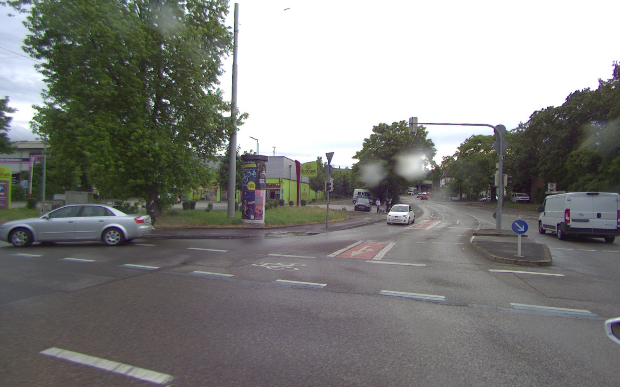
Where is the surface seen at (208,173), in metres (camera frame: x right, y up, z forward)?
(-6.40, 1.31, 19.59)

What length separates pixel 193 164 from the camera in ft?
65.8

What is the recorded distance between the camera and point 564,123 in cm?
3634

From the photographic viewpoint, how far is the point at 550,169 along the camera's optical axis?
37.8 metres

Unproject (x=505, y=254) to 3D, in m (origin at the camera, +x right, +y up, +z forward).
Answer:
(5.35, -1.57, 8.81)

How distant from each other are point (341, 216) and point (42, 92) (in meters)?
19.4

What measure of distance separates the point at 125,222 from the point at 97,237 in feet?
5.13

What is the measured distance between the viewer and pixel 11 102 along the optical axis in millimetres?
32404

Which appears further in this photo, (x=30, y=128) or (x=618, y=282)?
(x=30, y=128)

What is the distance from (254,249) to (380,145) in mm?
44273

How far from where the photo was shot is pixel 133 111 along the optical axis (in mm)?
15422

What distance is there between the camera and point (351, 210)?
3294 cm

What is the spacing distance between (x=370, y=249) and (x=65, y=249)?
28.5 ft

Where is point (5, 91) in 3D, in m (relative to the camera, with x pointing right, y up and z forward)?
(-31.63, 10.31, 32.71)

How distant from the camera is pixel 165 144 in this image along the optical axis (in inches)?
648

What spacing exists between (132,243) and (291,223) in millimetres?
10081

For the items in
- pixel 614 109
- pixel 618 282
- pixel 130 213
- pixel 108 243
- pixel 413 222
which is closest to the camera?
pixel 618 282

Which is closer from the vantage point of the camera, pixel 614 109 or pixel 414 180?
pixel 614 109

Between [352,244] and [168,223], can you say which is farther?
[168,223]

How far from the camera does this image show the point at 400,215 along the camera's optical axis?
24.5m

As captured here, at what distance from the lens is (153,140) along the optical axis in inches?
603

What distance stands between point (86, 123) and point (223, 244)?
909cm

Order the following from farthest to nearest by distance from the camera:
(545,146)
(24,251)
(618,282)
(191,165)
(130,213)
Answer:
(545,146), (191,165), (130,213), (24,251), (618,282)
